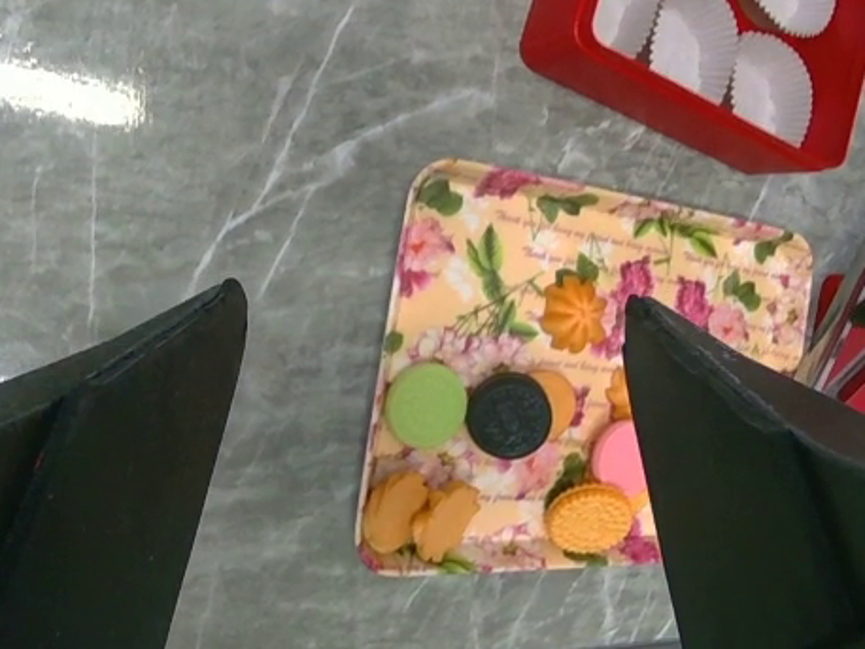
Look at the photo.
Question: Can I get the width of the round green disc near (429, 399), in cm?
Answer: 4.3 cm

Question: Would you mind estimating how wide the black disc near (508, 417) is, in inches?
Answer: 1.7 in

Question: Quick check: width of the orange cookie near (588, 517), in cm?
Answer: 4.8 cm

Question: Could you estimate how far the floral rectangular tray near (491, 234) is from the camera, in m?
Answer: 0.402 m

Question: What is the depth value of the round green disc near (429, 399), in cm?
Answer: 37.9 cm

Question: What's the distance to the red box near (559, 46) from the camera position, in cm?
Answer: 37.6 cm

